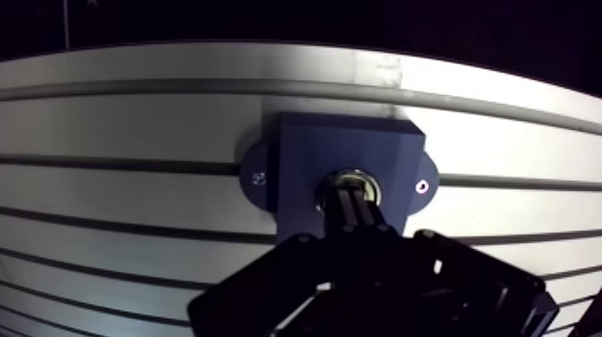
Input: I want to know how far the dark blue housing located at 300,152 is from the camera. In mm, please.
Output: ~171 mm
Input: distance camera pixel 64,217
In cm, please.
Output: ~22.6 cm
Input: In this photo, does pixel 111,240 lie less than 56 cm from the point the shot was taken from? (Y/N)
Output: Y
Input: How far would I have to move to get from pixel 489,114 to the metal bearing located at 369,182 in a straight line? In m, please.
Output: ~0.096 m
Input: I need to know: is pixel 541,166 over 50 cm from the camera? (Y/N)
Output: N
